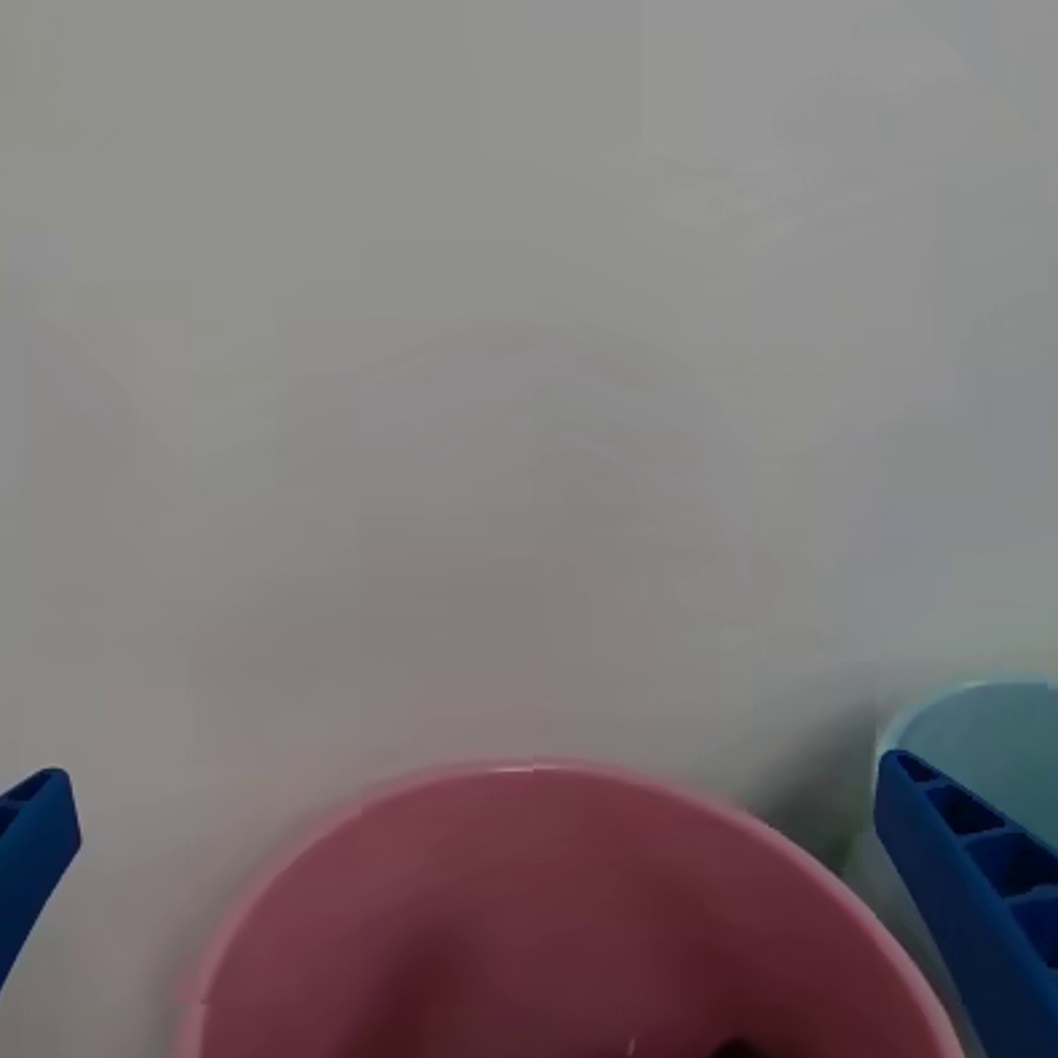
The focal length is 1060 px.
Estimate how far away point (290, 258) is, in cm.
22.5
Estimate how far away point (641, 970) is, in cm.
29.9
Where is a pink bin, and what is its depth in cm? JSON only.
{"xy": [362, 1045], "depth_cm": 29.0}
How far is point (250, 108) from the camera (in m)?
0.210
